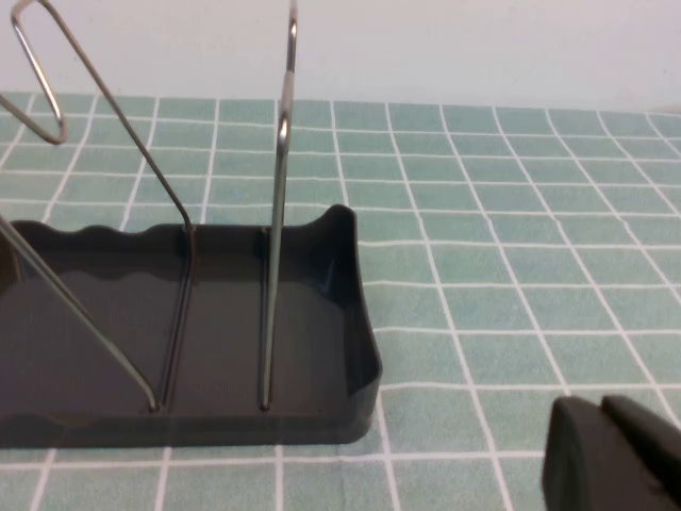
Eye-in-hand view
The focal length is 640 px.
Give me the depth of the surface at (273, 377).
About 334 millimeters.
Give me the depth of the surface at (134, 127).
About 518 millimeters.
Give me the depth of the surface at (28, 121).
About 500 millimeters.
Give me the depth of the surface at (637, 27).
About 552 millimeters.
Give me the depth of the surface at (158, 470).
About 290 millimeters.
Give me the depth of the surface at (137, 220).
About 426 millimeters.
distance from camera to the surface at (34, 395)?
About 314 millimeters.
how far between the surface at (134, 127) and the surface at (637, 27)
About 428 millimeters.
